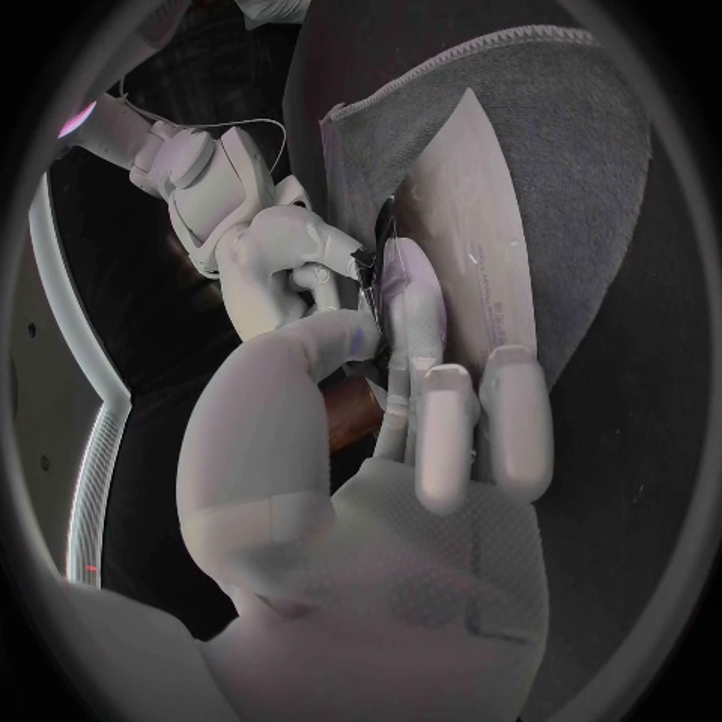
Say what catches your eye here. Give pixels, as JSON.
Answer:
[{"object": "sheet face mask", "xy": [485, 226]}]

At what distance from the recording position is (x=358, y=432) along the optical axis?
0.28m
